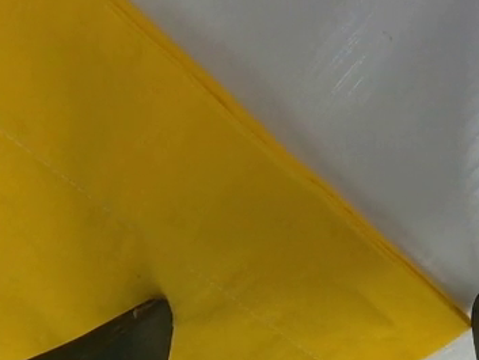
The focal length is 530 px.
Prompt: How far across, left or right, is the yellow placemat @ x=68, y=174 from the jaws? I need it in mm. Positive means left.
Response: 60

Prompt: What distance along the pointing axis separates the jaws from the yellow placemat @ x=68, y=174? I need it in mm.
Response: 12

